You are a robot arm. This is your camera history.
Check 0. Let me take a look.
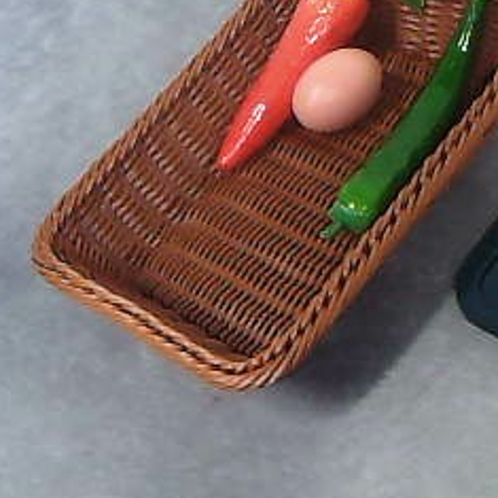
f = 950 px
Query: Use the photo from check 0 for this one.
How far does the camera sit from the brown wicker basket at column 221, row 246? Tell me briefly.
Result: Somewhere near 22.1 inches.
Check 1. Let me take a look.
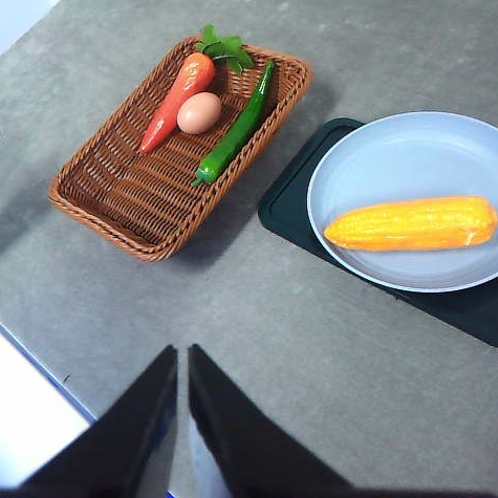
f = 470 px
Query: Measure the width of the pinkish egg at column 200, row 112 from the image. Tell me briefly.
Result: Just about 2.0 inches.
